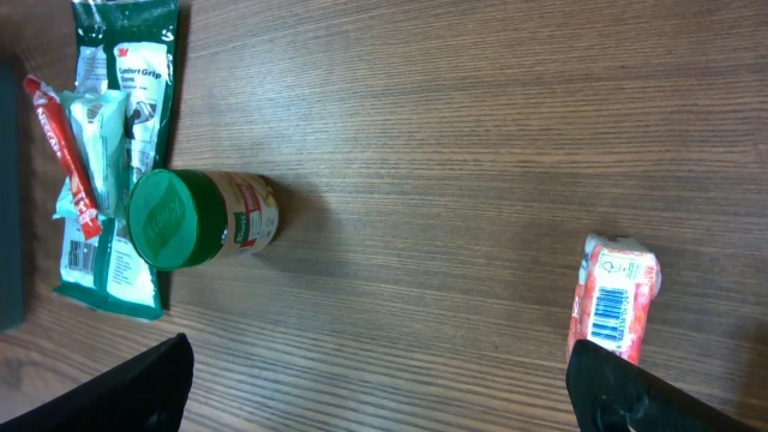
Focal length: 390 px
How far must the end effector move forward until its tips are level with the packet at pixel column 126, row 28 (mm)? about 316 millimetres
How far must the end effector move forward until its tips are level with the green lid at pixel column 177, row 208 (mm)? about 148 millimetres
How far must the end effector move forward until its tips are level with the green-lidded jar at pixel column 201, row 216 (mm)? about 142 millimetres
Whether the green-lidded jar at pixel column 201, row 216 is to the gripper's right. no
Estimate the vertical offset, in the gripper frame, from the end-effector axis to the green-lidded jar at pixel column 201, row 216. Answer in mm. down 28 millimetres
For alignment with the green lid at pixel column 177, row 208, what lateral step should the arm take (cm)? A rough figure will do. left 13 centimetres
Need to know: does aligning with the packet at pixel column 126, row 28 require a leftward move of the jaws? yes
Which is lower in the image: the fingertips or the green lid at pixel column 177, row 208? the fingertips
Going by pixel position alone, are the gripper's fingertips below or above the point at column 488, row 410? above
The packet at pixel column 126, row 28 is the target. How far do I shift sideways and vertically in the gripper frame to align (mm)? left 233 millimetres and up 81 millimetres
